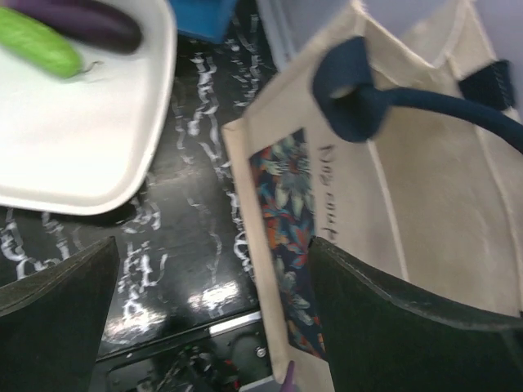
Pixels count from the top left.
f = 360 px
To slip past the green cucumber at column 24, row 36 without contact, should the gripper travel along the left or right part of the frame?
right
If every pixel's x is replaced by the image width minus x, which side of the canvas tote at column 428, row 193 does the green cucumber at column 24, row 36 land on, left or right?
right
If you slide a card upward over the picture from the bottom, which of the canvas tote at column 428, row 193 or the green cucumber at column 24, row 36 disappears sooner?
the canvas tote
